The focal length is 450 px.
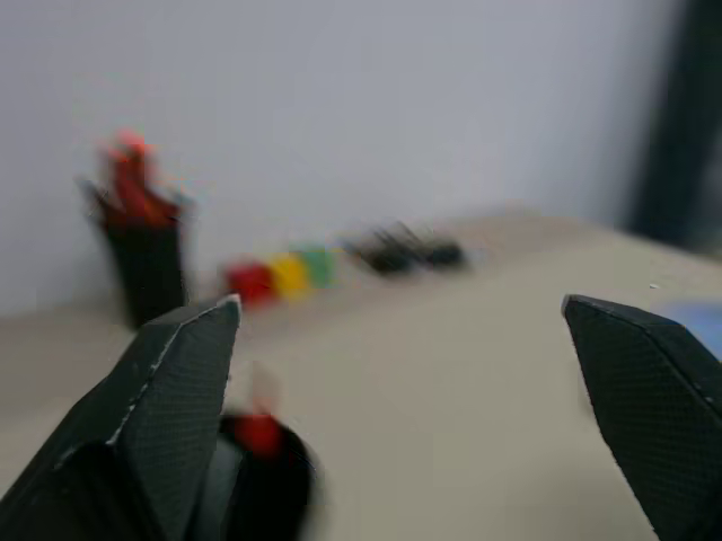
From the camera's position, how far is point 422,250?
0.623m

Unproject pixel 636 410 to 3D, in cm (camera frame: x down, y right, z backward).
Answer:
(2.4, 4.7, -7.6)

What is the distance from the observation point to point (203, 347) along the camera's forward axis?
8.0cm

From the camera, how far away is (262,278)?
0.509 m

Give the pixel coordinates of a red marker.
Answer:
(261,431)

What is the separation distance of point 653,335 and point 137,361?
8.2 cm

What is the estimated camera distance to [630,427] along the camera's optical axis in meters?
0.078

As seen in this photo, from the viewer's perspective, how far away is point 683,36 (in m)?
0.880

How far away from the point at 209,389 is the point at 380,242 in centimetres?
56.7

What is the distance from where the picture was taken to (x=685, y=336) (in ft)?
0.236

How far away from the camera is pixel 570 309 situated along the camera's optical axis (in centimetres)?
10.1

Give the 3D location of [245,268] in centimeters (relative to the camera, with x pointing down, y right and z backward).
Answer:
(-0.4, -13.1, -50.5)

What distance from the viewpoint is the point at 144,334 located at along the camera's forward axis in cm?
7.5

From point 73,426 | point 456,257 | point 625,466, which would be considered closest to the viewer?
point 73,426

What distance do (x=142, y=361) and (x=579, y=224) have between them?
81.8 cm

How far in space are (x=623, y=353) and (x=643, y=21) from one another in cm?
110.7

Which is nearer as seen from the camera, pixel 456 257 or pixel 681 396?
pixel 681 396

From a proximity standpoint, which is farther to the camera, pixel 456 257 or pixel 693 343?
pixel 456 257
